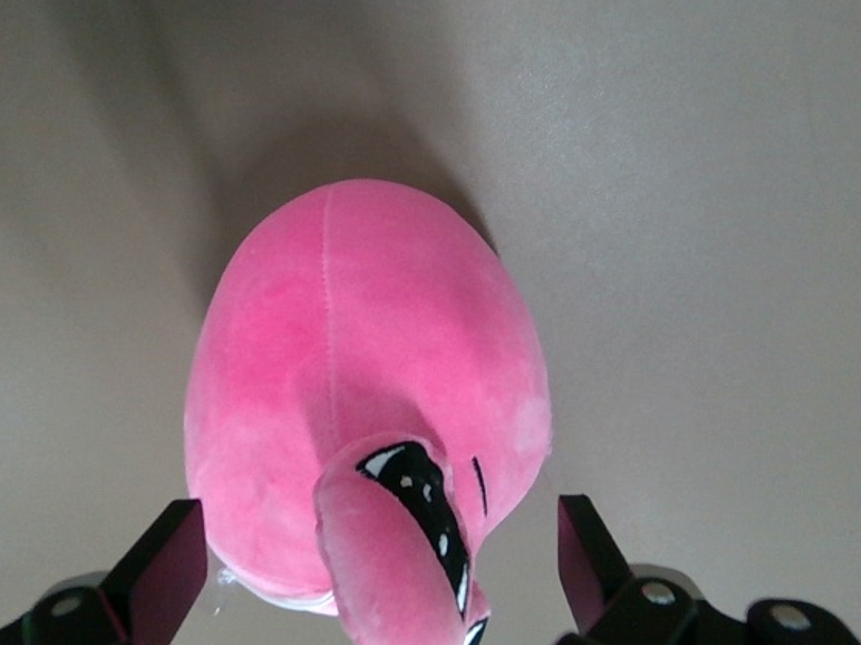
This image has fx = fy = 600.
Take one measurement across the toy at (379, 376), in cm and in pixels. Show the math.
Actual span ≈ 15.7 cm
Endpoints: (295, 609), (442, 203)
Span in pixels = √((442 − 295)² + (609 − 203)²) = 432 px
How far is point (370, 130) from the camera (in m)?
0.275
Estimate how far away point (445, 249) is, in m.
0.220
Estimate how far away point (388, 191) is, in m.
0.235
